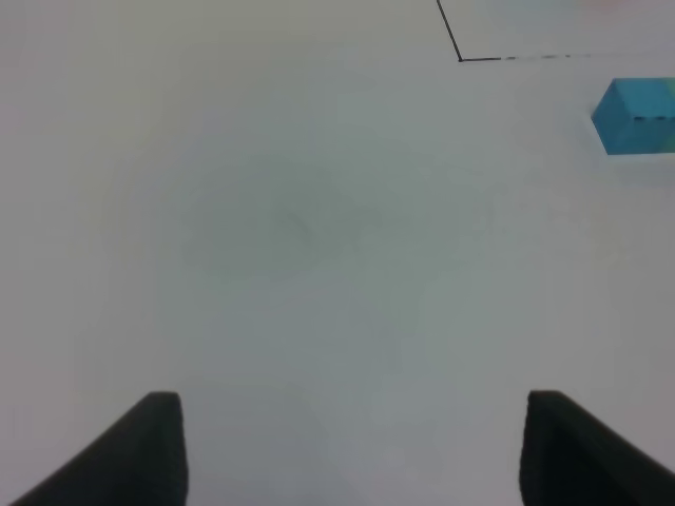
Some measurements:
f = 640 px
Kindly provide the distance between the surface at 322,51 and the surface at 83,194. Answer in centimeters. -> About 22.0cm.
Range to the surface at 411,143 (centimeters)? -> About 47.3cm.
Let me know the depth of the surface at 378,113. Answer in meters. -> About 0.488m.
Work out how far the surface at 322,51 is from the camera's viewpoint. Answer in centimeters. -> About 52.3cm.
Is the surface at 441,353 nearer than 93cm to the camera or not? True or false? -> True.
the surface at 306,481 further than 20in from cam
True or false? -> False.
